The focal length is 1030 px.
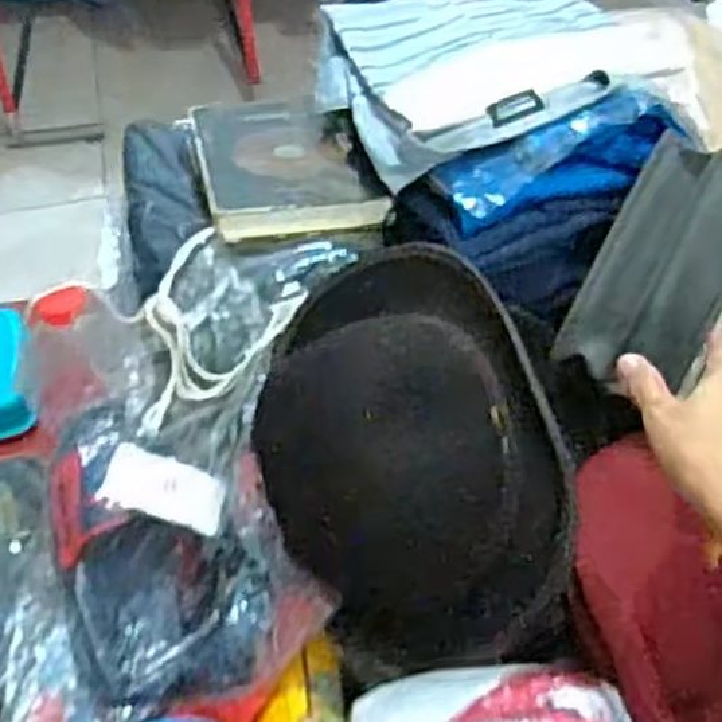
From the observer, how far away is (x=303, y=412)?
67.1 centimetres

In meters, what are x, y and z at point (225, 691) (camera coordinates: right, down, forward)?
(-0.082, 0.197, 0.662)

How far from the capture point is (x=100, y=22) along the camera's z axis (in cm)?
250.4

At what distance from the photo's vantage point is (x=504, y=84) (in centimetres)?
82.4

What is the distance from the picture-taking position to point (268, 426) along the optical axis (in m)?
0.670

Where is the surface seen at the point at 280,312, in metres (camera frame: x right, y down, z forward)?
(-0.059, -0.039, 0.773)

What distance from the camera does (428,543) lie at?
664 millimetres

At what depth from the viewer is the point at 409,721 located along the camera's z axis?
607 millimetres

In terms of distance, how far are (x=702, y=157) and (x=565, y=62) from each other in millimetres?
193

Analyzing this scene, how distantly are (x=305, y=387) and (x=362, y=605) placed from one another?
0.455 feet

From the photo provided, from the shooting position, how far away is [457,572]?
0.659m

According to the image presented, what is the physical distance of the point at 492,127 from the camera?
762mm

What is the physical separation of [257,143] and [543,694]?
53.6 cm

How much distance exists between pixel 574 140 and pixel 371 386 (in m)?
0.236

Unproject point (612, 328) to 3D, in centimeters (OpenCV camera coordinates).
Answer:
(17.0, -2.4, 69.4)

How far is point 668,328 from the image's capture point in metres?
0.674
